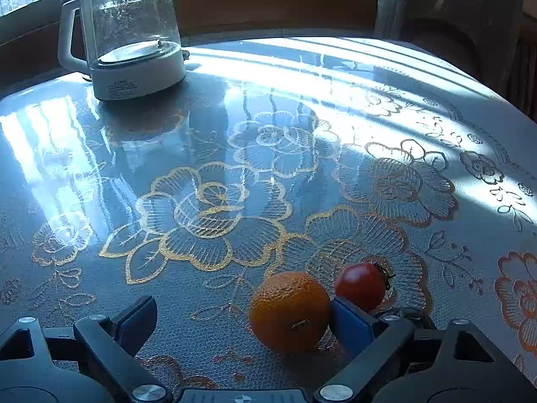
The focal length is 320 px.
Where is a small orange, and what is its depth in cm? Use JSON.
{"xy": [289, 315], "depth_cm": 13.6}
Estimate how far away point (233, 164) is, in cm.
26.6
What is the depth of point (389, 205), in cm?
22.8
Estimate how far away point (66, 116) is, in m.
0.366
